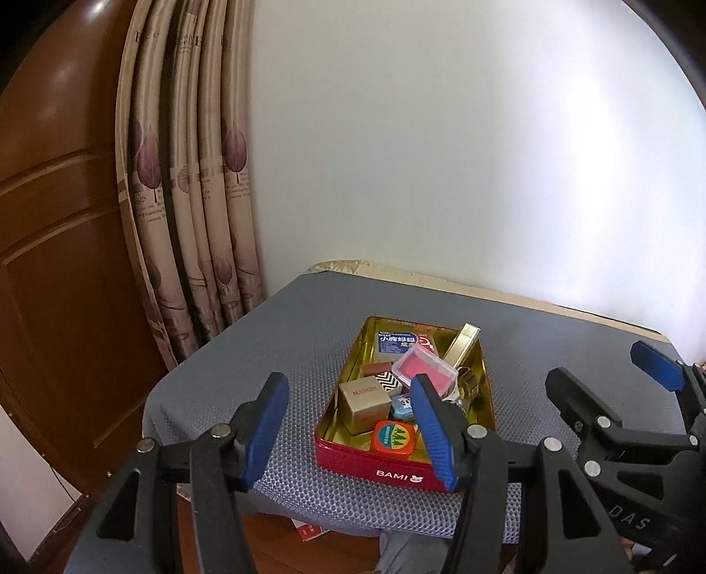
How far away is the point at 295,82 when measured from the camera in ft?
1.848

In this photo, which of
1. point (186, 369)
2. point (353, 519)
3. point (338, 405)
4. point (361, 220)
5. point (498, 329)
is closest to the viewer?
point (353, 519)

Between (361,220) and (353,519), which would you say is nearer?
(353,519)

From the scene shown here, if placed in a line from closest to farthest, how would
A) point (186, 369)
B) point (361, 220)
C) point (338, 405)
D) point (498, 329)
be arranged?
point (338, 405)
point (186, 369)
point (498, 329)
point (361, 220)

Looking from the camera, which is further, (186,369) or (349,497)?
(186,369)

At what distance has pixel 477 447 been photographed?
0.214ft

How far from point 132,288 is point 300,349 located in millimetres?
555

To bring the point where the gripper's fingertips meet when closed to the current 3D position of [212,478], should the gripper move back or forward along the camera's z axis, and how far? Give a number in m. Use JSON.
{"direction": "back", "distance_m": 0.078}

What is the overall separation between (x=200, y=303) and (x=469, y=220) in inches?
29.55

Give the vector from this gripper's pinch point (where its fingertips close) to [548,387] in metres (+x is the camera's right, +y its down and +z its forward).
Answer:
(0.100, 0.007, -0.026)

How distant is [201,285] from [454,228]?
692 millimetres

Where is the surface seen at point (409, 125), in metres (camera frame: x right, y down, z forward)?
(0.143, -0.421, 0.537)

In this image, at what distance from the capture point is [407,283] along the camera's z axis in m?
0.650

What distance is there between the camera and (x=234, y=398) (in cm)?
32.0

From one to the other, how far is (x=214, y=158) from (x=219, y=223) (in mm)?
195

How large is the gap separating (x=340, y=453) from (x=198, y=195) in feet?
2.344

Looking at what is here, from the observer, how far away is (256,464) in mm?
67

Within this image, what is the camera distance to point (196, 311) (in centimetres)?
70.7

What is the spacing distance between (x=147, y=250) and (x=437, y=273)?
0.740 m

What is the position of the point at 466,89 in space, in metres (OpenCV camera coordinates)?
(0.272, -0.496, 0.443)

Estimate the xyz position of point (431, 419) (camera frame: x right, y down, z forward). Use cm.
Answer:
(2.9, 4.1, 8.6)

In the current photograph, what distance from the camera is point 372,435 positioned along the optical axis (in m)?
0.258

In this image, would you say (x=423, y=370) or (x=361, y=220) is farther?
(x=361, y=220)

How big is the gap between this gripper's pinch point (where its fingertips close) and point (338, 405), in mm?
177

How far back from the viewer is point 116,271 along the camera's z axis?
52.0cm

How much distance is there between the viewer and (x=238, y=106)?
0.600m

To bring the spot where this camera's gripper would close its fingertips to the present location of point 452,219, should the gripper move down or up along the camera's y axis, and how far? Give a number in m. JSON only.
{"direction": "up", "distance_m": 0.237}
